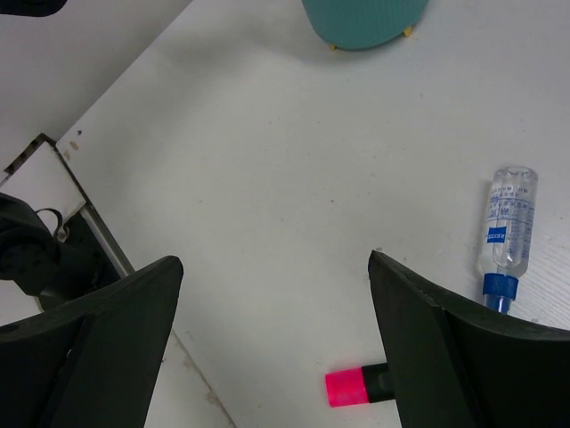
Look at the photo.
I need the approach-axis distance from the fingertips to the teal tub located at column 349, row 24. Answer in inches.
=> 12.4 inches.
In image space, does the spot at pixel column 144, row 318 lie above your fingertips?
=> No.
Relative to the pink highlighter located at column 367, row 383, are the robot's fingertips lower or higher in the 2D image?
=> Higher.
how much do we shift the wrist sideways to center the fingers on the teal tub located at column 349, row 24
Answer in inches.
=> Right: 2.9 inches.
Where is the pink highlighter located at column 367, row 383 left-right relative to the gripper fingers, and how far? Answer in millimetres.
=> Right: 69 millimetres.
